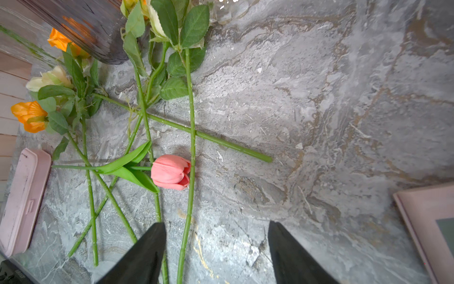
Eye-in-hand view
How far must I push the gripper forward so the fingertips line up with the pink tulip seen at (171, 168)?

Along the gripper's pointing direction, the pink tulip seen at (171, 168) lies ahead of the fingertips by 3.1 in.

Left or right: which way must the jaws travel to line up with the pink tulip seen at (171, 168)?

To grasp the pink tulip seen at (171, 168), the jaws have to slide left.

